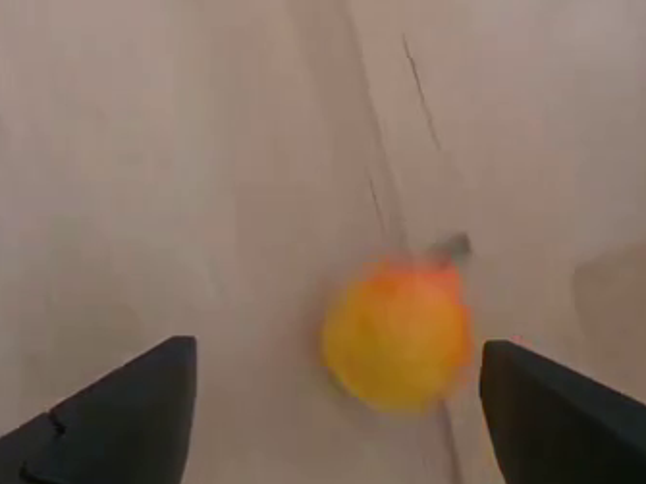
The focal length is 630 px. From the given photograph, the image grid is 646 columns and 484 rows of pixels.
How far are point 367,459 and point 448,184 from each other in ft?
0.23

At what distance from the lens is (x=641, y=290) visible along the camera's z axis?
0.18 m

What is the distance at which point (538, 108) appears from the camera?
176 millimetres

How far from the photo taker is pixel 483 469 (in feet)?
0.52

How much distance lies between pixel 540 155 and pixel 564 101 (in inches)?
0.73

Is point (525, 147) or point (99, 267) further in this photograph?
point (525, 147)

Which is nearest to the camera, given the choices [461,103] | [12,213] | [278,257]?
[12,213]

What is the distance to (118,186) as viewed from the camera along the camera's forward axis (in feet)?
0.43

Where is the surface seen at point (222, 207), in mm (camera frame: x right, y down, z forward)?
(-23, -8, 140)

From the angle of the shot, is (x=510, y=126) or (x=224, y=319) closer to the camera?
(x=224, y=319)

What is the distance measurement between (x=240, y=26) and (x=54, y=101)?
45 mm

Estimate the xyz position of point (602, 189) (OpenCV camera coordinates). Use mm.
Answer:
(79, -15, 181)

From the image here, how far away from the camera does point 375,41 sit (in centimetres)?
15.8

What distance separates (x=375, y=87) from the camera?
157 mm

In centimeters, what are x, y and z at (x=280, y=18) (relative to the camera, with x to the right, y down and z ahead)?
(-1.0, -5.3, 14.9)

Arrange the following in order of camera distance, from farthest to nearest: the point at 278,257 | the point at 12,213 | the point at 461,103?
the point at 461,103 → the point at 278,257 → the point at 12,213

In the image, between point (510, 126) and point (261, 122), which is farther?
point (510, 126)

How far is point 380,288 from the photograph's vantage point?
13.0 centimetres

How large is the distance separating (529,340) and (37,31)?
13.9 centimetres

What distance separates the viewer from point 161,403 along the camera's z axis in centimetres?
8.3

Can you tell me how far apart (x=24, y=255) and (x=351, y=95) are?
84 millimetres

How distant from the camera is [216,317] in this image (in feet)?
0.45
